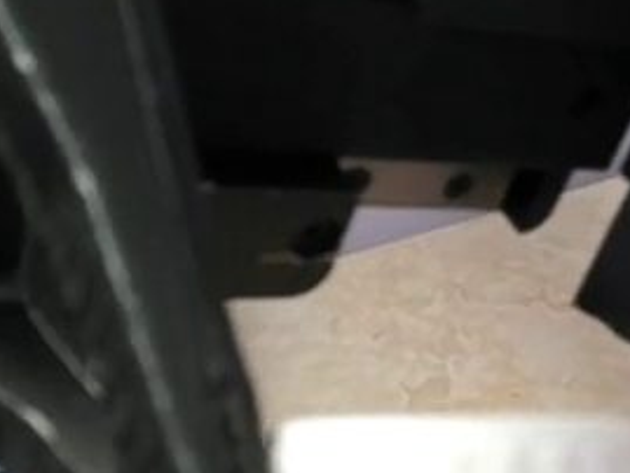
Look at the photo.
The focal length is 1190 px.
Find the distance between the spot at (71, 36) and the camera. 10.1 cm
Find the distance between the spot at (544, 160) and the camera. 18.8 cm
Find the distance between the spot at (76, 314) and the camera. 9.7 cm
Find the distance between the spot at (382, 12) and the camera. 15.9 cm
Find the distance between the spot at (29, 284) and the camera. 13.6 cm
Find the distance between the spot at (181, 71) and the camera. 15.2 cm
